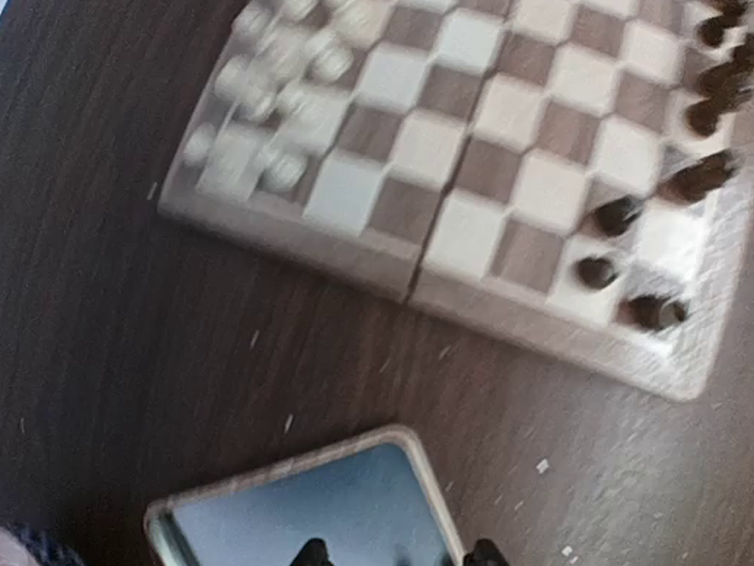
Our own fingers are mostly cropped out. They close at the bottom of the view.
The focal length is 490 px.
### Tell me the sideways distance I'd have to cover to line up with the square silver metal tray at pixel (279, 512).
That's 0.064 meters left.

### Distance from the jaw tips to the square silver metal tray at pixel (279, 512) along the approach axis?
Roughly 0.114 meters.

